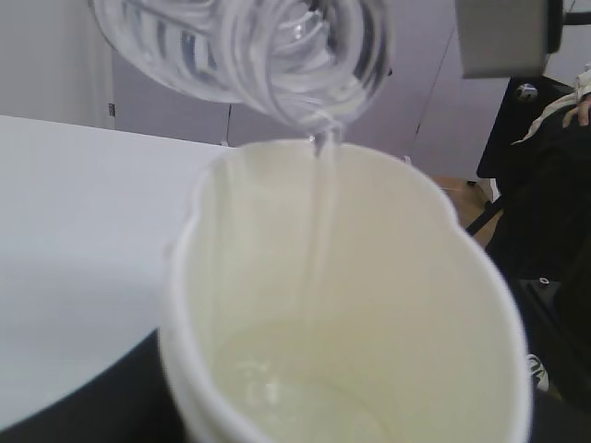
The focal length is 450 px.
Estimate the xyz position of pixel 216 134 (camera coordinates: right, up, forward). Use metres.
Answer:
(-0.284, 0.259, 1.627)

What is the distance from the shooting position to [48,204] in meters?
0.36

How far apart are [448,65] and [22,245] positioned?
5.319 feet

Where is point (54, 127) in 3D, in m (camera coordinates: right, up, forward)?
(-0.244, 0.079, 0.462)

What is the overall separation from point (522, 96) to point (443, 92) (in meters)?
0.52

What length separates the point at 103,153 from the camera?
0.44m

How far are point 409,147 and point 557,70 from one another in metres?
0.58

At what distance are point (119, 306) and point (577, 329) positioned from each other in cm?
27.4

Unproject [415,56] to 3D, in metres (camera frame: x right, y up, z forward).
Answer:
(0.422, 0.530, 1.614)

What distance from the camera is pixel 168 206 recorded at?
15.03 inches

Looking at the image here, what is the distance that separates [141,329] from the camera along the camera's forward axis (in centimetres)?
27.0

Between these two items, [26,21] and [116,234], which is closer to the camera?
[116,234]

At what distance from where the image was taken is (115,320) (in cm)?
27.2

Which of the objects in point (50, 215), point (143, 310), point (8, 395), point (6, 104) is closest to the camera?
point (8, 395)

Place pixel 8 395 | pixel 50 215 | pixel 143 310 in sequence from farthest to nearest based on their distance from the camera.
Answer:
pixel 50 215 > pixel 143 310 > pixel 8 395

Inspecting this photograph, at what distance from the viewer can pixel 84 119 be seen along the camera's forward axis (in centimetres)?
129.0

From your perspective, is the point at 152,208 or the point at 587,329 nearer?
the point at 587,329

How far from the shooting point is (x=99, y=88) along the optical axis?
4.472 ft

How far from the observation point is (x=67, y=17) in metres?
1.13

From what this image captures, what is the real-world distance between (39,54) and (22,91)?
107 millimetres

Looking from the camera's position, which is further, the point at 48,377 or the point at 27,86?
the point at 27,86

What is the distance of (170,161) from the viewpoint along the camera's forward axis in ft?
1.47

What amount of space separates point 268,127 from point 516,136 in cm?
81.3
